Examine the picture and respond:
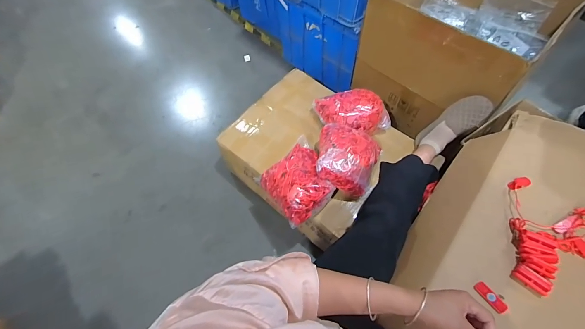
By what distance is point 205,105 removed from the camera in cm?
148.9

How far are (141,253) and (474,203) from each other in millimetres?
1135

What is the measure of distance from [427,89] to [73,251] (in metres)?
1.43

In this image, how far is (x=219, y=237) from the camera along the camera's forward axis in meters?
1.13

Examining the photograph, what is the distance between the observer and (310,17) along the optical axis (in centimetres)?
123.0

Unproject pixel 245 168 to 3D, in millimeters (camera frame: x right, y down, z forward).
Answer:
(-166, 12, 1024)

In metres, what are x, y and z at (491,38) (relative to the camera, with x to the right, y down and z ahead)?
(0.854, -0.541, 1.240)

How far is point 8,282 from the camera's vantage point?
1.07 meters

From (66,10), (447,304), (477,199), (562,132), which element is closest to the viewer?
(447,304)

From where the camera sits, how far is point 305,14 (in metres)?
1.24

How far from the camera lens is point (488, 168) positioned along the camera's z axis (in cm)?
71.8

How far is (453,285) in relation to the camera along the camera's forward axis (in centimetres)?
57.8

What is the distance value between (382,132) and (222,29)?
1168mm

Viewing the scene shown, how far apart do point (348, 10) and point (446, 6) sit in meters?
0.53

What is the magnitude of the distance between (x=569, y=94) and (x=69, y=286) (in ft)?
8.06

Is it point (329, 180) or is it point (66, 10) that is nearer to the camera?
point (329, 180)

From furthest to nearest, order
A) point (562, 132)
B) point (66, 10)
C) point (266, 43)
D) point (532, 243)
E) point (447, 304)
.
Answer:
1. point (66, 10)
2. point (266, 43)
3. point (562, 132)
4. point (532, 243)
5. point (447, 304)

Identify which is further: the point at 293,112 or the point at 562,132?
the point at 293,112

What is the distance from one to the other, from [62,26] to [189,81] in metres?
1.24

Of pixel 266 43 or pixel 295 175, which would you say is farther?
pixel 266 43

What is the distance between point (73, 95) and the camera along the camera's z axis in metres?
1.45

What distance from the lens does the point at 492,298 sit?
22.22 inches

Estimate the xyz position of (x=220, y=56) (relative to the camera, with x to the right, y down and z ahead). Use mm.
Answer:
(-404, -606, 1630)
